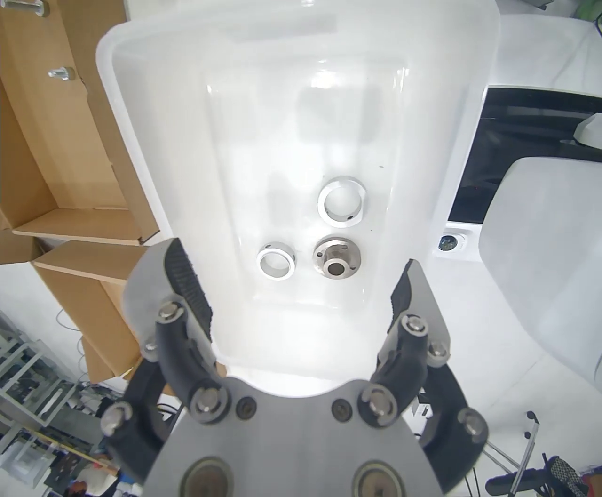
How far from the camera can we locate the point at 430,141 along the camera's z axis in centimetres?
18.8

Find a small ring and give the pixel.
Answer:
(276,277)

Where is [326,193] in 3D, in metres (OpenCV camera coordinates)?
(0.033, -0.059, 0.224)

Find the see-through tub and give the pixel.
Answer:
(281, 118)

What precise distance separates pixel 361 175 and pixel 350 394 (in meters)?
0.198

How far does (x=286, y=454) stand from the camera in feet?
0.156

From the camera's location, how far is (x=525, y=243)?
0.669 ft

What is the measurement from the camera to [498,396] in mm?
1535

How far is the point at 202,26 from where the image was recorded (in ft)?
0.563

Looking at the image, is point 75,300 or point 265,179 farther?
point 75,300

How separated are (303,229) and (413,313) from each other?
0.583 feet

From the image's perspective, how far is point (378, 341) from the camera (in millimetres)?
339

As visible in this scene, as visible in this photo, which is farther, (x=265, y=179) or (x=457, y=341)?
(x=457, y=341)

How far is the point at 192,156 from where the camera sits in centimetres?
23.3

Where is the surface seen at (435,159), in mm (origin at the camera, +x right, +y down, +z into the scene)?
(126, -82, 195)

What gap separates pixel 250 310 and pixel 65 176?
31.0 centimetres

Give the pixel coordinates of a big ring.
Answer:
(341,222)

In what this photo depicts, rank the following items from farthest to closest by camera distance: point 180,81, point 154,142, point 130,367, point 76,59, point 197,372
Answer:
point 130,367 → point 154,142 → point 180,81 → point 76,59 → point 197,372

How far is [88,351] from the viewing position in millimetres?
507

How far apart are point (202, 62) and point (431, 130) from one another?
0.205m
